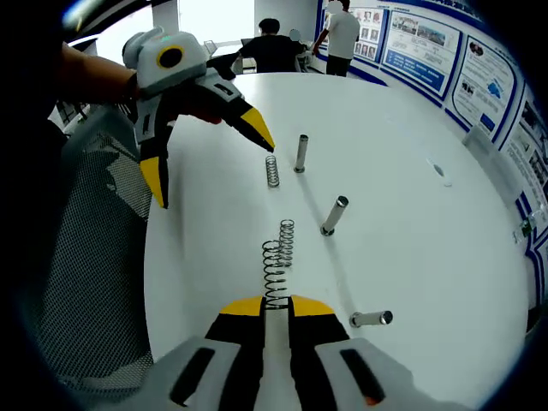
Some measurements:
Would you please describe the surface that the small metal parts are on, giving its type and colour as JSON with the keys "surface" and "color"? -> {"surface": "table", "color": "white"}
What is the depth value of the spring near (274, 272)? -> 175 millimetres
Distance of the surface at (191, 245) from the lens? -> 189 millimetres
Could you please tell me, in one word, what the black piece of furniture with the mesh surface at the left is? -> Chair
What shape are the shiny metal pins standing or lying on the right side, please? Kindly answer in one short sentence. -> They are cylindrical.
